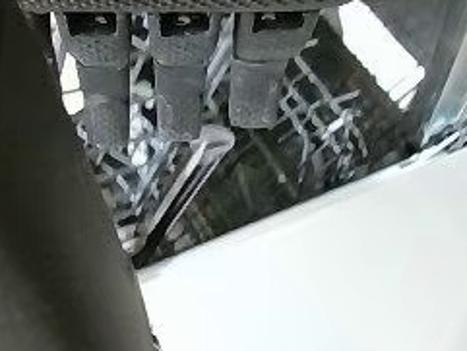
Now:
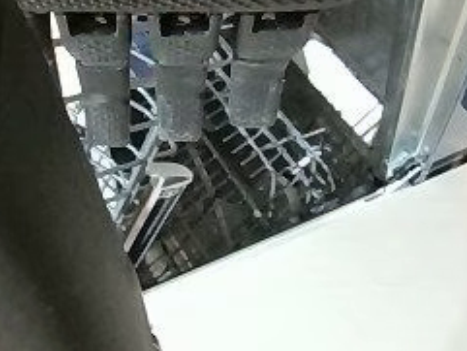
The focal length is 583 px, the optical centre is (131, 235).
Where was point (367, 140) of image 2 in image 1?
[402, 105]
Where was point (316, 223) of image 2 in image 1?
[341, 193]
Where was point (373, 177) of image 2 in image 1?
[405, 143]
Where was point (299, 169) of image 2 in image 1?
[328, 134]
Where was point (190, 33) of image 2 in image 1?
on the gripper
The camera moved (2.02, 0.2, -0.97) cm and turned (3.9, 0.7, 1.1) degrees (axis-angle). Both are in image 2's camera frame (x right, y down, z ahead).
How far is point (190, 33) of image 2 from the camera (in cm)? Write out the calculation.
Match in image 1: it moves with the camera, so can't triangulate
Estimated depth ~ 13.9 cm
